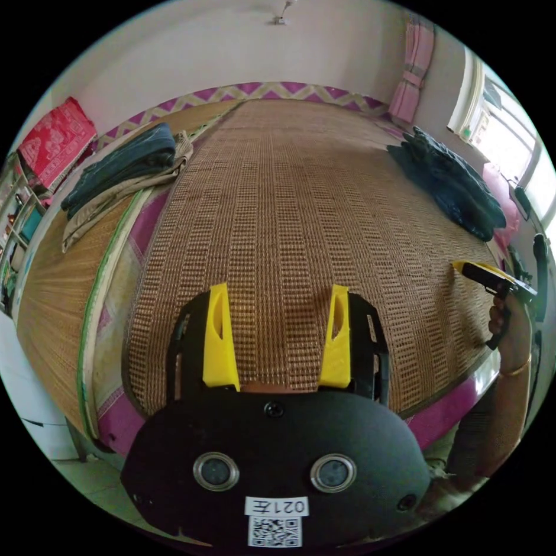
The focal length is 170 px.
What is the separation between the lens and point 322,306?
0.15m

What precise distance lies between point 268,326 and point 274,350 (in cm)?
2.1

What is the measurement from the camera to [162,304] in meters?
0.14

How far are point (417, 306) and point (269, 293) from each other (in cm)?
17.6

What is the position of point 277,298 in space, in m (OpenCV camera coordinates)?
(0.000, 0.020, 0.157)

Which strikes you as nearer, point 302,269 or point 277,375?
point 277,375

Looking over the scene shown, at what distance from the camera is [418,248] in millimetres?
195

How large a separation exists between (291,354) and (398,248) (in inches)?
7.72

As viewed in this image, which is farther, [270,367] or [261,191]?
[261,191]

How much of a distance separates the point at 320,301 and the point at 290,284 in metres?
0.03

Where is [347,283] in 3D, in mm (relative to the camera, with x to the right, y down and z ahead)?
(72, 5, 163)

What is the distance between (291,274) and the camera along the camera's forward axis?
169 mm

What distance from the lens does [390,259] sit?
182 mm

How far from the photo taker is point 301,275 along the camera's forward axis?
6.64 inches

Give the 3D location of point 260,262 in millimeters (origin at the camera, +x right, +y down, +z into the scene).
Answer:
(-18, -16, 173)

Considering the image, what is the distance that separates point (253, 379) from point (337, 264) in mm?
139

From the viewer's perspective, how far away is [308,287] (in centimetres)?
16.3

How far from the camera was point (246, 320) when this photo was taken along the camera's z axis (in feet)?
0.47

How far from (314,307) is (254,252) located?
0.09 m

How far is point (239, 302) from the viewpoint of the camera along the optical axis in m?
0.15
